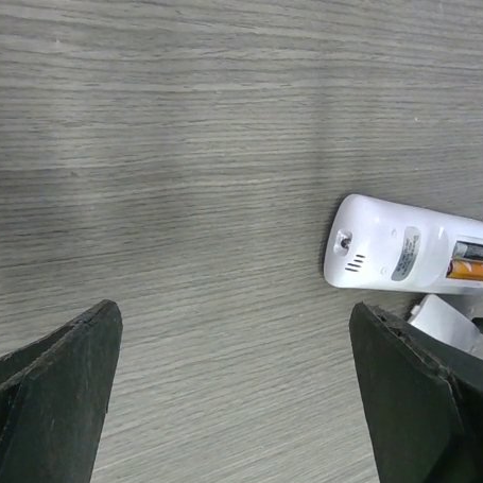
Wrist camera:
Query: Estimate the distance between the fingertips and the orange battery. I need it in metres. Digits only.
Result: 0.175
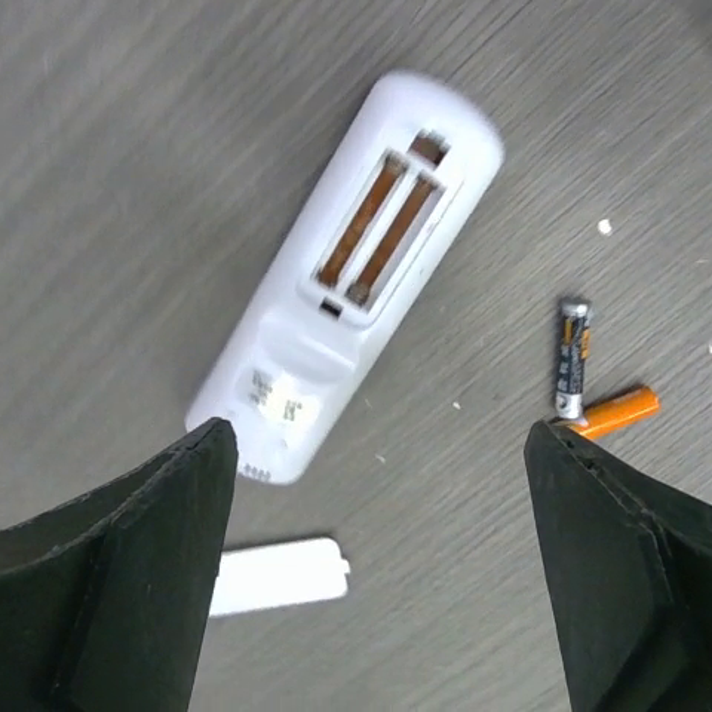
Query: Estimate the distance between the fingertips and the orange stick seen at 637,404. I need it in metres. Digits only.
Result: 0.117
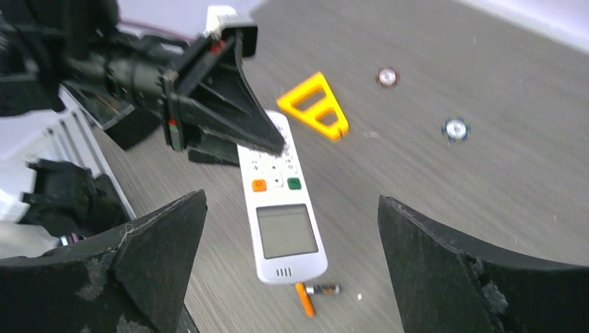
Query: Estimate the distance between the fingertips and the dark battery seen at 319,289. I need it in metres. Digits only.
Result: 0.275
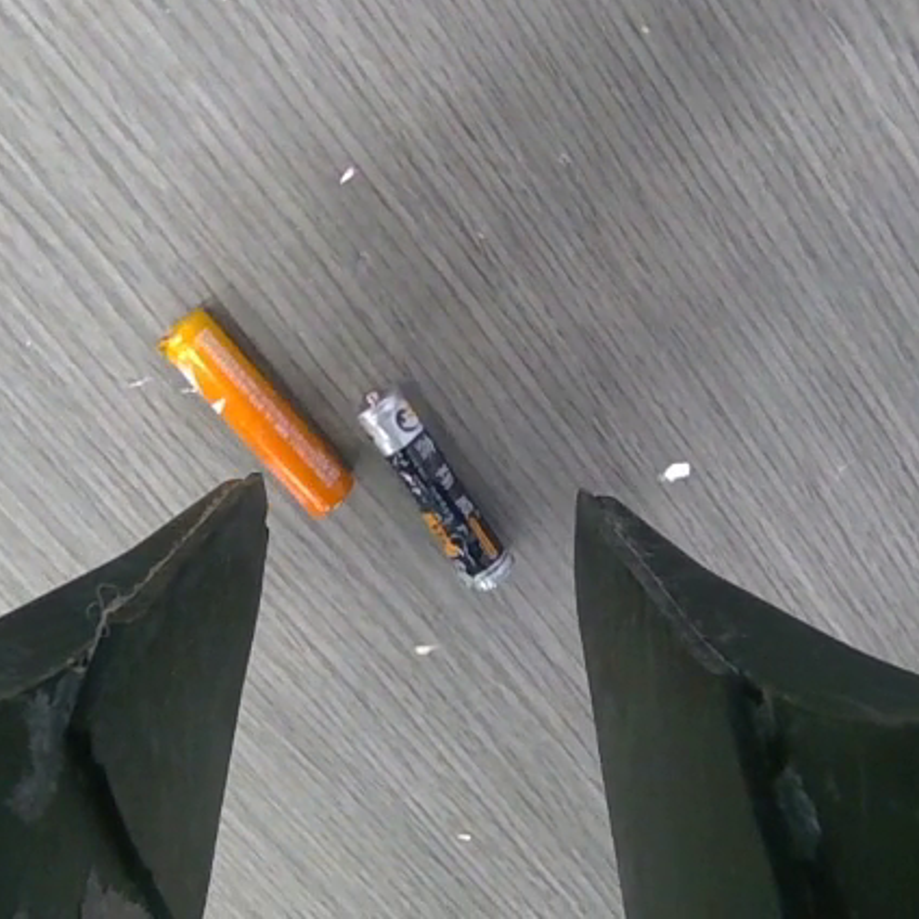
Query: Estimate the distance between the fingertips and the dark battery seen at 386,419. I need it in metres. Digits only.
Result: 0.024
